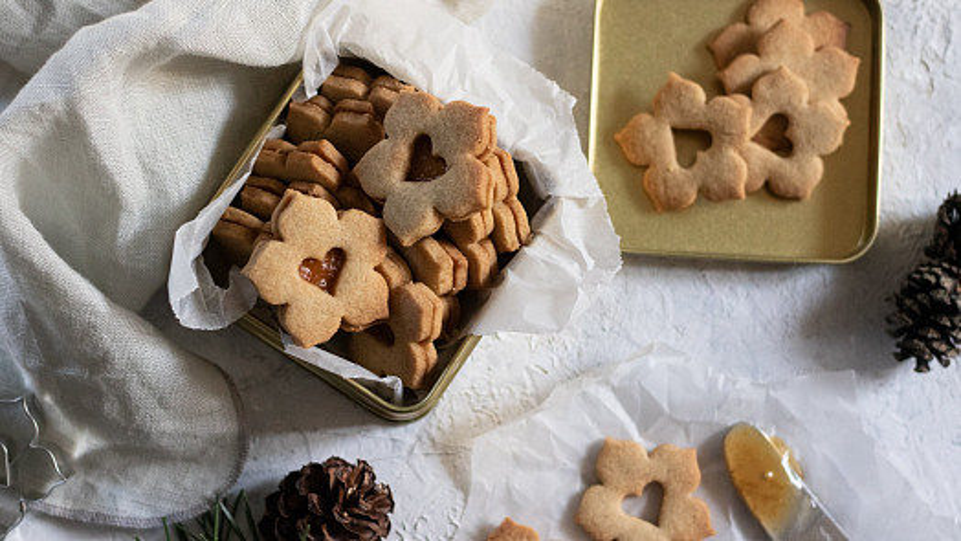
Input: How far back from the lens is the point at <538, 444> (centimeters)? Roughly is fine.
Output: Approximately 72 cm
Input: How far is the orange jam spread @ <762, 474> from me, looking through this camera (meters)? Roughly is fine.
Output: Approximately 0.71 m
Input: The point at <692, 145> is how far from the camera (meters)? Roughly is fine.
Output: Approximately 0.73 m
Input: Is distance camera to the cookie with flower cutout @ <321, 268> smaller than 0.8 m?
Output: Yes
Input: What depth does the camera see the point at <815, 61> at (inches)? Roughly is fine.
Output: Approximately 29 in
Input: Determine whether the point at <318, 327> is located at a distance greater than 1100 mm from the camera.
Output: No
